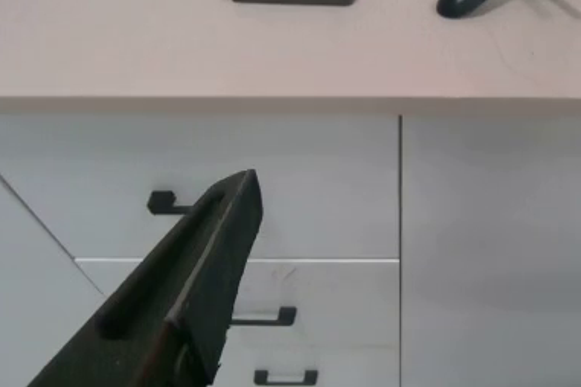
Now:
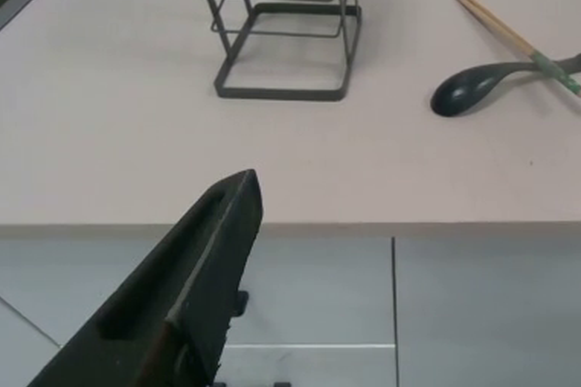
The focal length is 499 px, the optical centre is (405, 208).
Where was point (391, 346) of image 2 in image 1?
[395, 261]
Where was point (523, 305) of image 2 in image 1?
[524, 210]
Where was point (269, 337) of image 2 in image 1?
[278, 248]
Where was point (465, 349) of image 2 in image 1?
[468, 267]
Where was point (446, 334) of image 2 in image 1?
[449, 246]
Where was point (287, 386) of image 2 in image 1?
[292, 311]
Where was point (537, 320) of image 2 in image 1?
[538, 230]
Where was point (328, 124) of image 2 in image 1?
[337, 22]
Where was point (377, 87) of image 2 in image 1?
out of view
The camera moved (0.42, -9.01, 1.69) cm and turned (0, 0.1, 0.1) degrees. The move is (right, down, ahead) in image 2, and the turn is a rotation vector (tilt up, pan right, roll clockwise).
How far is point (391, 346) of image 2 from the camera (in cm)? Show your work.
Match in image 1: (395, 261)
Lens distortion: small
With the camera's turn undone = (395, 261) rotated by (0, -0.1, -0.1) degrees = (394, 261)
Disparity in y = 261 - 346 = -85 px
Pixels from centre = 261 - 208 = 53 px
Depth = (focal length × move down - pixels from centre × move ahead) / disparity = (499 × (-9.01) - 53 × 1.69) / (-85) = (-4495.99 - 89.57) / (-85) = -4585.56 / (-85) = 53.9 cm
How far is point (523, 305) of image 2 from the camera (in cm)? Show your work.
Match in image 1: (524, 210)
Lens distortion: small
With the camera's turn undone = (524, 210) rotated by (0, -0.1, -0.1) degrees = (523, 210)
Disparity in y = 210 - 305 = -95 px
Pixels from centre = 210 - 208 = 2 px
Depth = (focal length × move down - pixels from centre × move ahead) / disparity = (499 × (-9.01) - 2 × 1.69) / (-95) = (-4495.99 - 3.38) / (-95) = -4499.37 / (-95) = 47.4 cm
